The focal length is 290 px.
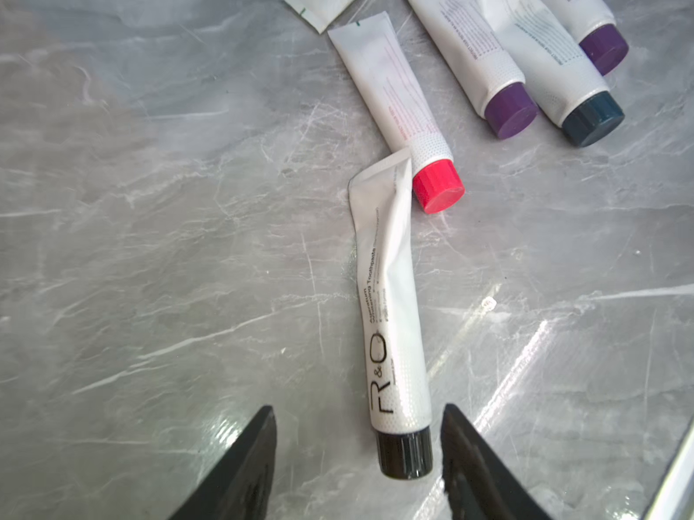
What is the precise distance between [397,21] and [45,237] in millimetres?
297

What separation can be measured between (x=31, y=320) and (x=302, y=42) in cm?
25.9

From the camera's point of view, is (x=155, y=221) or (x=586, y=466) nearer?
(x=586, y=466)

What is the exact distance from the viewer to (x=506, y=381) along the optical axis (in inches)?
6.70

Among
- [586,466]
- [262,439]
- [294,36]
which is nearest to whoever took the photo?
[262,439]

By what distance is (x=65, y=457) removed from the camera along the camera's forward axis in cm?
17.4

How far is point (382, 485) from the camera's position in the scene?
162 millimetres

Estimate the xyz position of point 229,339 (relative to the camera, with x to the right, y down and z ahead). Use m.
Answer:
(-0.071, 0.045, 0.184)

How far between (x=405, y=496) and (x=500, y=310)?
0.367ft

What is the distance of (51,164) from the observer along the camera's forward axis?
0.220 m

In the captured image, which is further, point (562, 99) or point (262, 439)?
point (562, 99)

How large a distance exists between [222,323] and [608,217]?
0.260m

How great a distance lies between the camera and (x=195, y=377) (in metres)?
0.180

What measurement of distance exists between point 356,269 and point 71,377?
18.0cm

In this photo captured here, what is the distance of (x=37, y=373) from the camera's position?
186 millimetres

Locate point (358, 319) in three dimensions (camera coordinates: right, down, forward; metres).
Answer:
(0.007, 0.034, 0.182)

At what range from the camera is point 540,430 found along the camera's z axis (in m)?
0.163

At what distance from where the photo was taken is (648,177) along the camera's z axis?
0.638ft

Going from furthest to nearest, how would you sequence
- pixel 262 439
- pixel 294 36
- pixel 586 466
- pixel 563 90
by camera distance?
pixel 294 36 → pixel 563 90 → pixel 586 466 → pixel 262 439

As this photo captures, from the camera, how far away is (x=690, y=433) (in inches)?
6.25

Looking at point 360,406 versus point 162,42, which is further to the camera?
point 162,42

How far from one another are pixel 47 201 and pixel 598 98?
374 mm

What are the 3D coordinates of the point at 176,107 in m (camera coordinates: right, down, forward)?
(-0.128, -0.108, 0.226)
